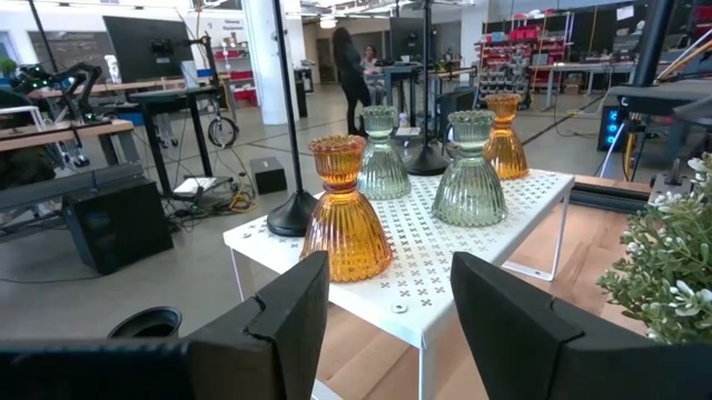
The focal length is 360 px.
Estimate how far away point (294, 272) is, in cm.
8.9
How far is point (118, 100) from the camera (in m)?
2.797
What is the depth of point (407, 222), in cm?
34.8
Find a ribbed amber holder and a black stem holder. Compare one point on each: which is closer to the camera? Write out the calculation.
Ribbed amber holder: at (345, 229), depth ≈ 25.2 cm
Black stem holder: at (287, 218), depth ≈ 32.8 cm
Depths: 25.2 < 32.8
Closer: ribbed amber holder
